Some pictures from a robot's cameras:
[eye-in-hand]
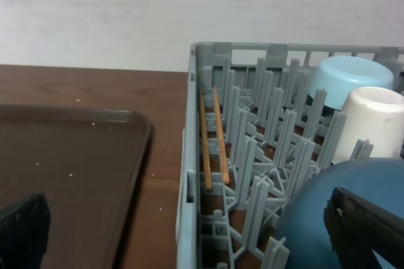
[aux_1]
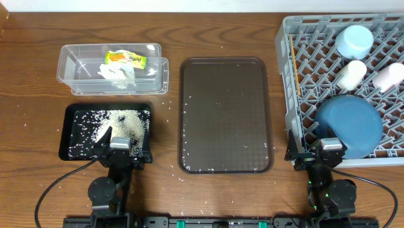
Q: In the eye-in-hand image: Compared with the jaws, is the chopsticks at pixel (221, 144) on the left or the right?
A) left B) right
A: B
